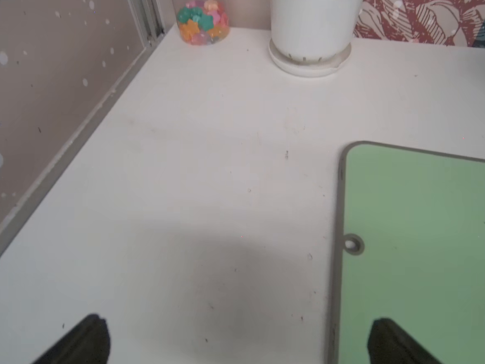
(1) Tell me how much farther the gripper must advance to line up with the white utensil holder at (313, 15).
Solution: 312 millimeters
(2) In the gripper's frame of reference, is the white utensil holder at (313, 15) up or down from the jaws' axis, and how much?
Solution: 95 millimeters up
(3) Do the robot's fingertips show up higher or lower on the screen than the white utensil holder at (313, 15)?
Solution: lower
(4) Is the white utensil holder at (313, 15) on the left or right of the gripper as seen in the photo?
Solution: right
